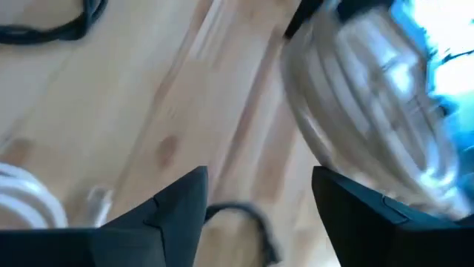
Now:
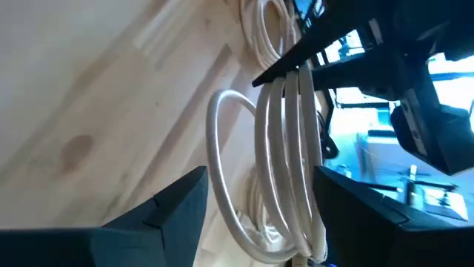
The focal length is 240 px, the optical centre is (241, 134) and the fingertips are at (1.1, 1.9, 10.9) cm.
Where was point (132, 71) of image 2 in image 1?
[195, 75]
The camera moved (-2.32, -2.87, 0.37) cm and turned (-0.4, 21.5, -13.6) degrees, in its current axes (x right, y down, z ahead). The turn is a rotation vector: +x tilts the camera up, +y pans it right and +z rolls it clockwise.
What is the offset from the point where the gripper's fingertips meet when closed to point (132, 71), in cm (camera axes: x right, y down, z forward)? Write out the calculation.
Match in image 1: (195, 75)
Lens distortion: small
Corrected for the turn = (195, 75) rotated by (0.4, -21.5, 13.6) degrees = (109, 42)
Parallax in y = 42 - 71 = -29 px
Pixels from centre = 42 - 134 = -92 px
Depth = (focal length * move down - pixels from centre * move ahead) / parallax = (240 * (-2.87) - (-92) * 0.37) / (-29) = (-688.8 - (-34.04)) / (-29) = -654.76 / (-29) = 22.6 cm
Right of the camera = (x - centre x) * depth / focal length = (132 - 241) * 22.6 / 240 = -10.3 cm
Down from the camera = (y - centre y) * depth / focal length = (71 - 134) * 22.6 / 240 = -5.9 cm
Offset = (right, down, depth) - fingertips = (-10.3, -5.9, 22.6) - (1.1, 1.9, 10.9) = (-11.4, -7.8, 11.7) cm
Between the fingers? no
